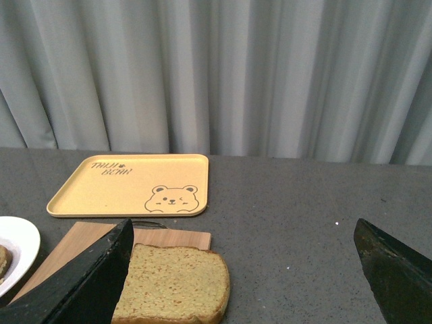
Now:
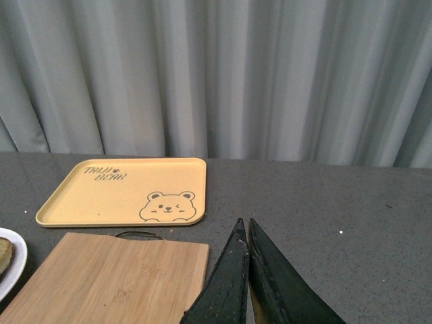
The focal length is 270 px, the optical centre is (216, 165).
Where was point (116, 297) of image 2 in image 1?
hidden
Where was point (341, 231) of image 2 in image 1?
[337, 223]
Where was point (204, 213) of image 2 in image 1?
[206, 205]
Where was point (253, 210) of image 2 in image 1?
[253, 203]
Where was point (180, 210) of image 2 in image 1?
[183, 203]
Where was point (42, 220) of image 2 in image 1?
[52, 210]
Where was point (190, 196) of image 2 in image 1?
[192, 189]
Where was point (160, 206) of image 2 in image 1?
[165, 198]
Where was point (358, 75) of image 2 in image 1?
[355, 75]
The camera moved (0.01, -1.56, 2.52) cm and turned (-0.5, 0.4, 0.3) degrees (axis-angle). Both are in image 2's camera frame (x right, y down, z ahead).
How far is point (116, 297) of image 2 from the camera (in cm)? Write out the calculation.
Same point in image 1: hidden, so can't triangulate
Depth by eye ≈ 34.7 cm
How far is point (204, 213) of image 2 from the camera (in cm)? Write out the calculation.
Same point in image 1: (206, 205)
Lens distortion: small
Without the rotation = (206, 205) rotated by (0.5, -0.4, -0.3) degrees = (204, 203)
Shift in y = 203 − 213 = -10 px
Pixels from centre = 203 − 165 = 38 px
Depth = (focal length × move down − pixels from centre × move ahead) / shift = (270 × (-1.56) − 38 × 2.52) / (-10) = (-421.2 − 95.76) / (-10) = -516.96 / (-10) = 51.7 cm
